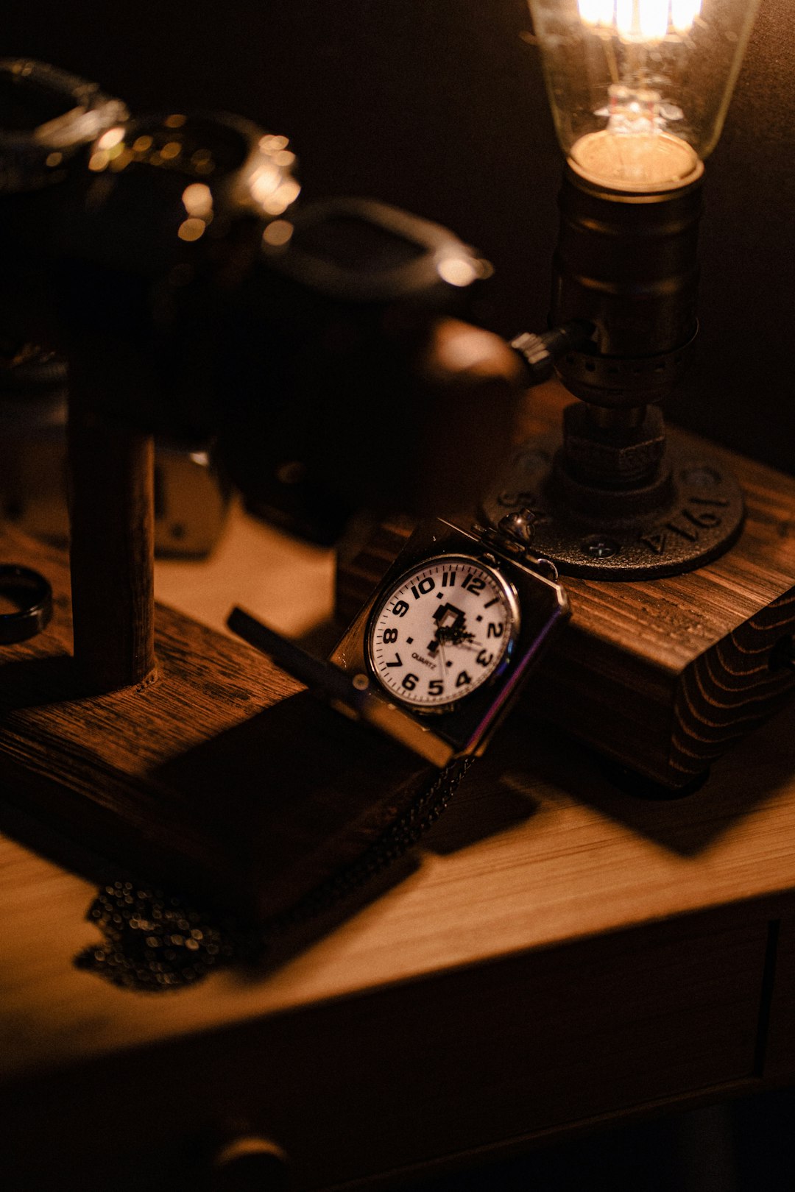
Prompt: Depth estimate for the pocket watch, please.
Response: 43.6 cm.

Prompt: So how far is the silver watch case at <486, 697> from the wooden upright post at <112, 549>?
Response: 8.5 cm.

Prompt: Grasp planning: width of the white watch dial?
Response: 2.8 cm.

